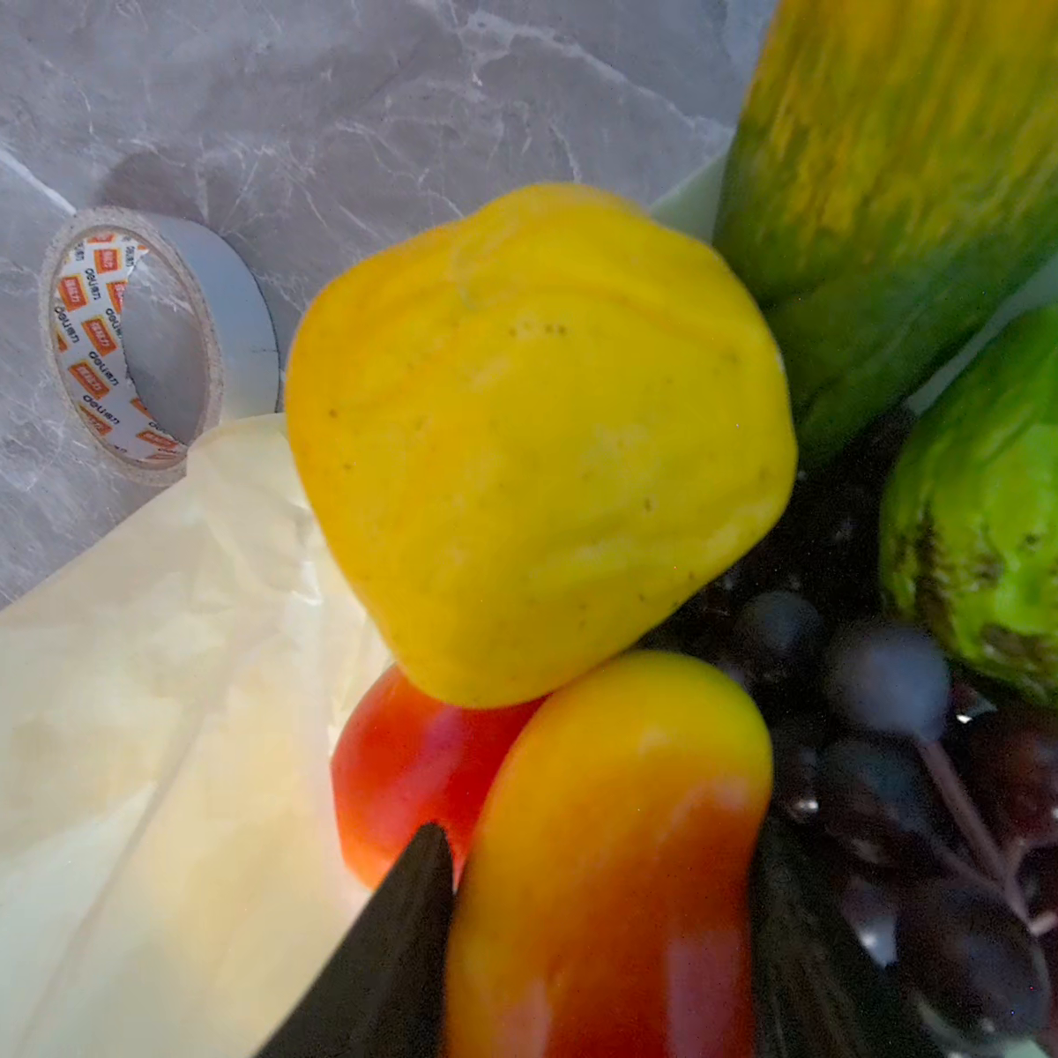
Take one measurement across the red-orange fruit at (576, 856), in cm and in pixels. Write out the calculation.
True size ≈ 3.7 cm
Endpoints: (471, 848), (749, 870)
Apparent size = √((749 - 471)² + (870 - 848)²) = 279 px
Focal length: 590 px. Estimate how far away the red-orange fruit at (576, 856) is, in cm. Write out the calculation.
Distance from the camera = focal length × true size / apparent size = 590 × 3.7 / 279 = 7.8 cm
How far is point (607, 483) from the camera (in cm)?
7.2
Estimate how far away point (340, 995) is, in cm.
6.1
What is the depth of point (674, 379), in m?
0.073
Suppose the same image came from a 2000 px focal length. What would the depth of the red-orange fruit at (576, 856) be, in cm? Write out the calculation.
Distance from the camera = focal length × true size / apparent size = 2000 × 3.7 / 279 = 26.5 cm
